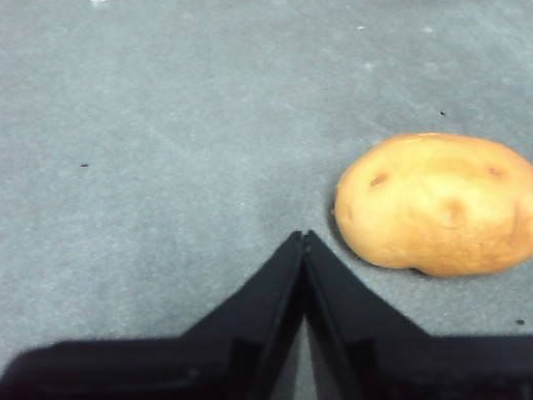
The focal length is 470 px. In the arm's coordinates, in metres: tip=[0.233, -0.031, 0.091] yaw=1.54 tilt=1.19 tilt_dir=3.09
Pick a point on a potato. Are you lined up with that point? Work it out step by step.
Potato: at (445, 203)
Spot straight below the gripper: (296, 398)
Error right in the picture ≈ 0.058 m
Error up in the picture ≈ 0.055 m
Picture right, in the arm's axes = (cos(yaw), sin(yaw)) = (cos(1.54), sin(1.54)) = (0.031, 1.000)
Picture up, in the arm's axes = (-sin(yaw), cos(yaw)) = (-1.000, 0.031)
Move = error right * picture right + error up * picture up = 0.058 * (0.031, 1.000) + 0.055 * (-1.000, 0.031) = (-0.053, 0.060) m
New position = tip + move = (0.233, -0.031) + (-0.053, 0.060) = (0.180, 0.029) m
Distance to move = sqrt((-0.053)^2 + 0.060^2) = 0.080 m
Lined up (within 0.02 m)? 0.080 >= 0.02, so no
